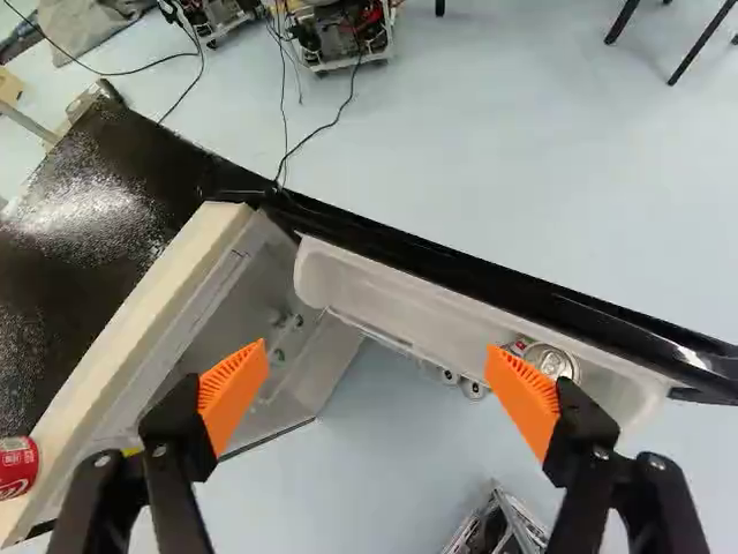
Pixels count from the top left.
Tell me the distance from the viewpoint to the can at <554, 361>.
25.7 centimetres
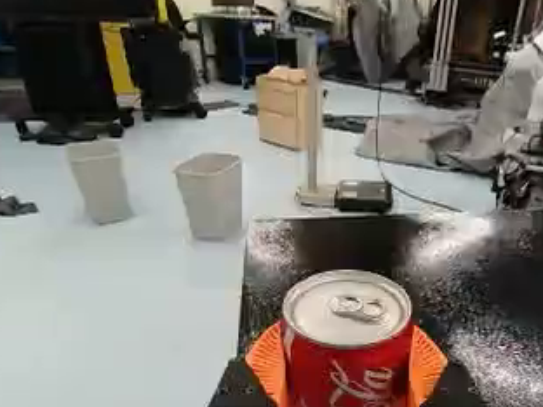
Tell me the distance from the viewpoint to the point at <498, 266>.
41.0 centimetres
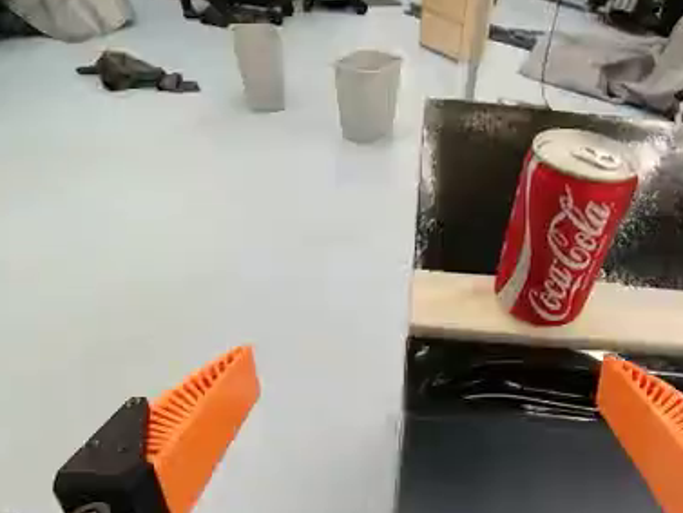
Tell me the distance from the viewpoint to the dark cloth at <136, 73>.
277.4 centimetres
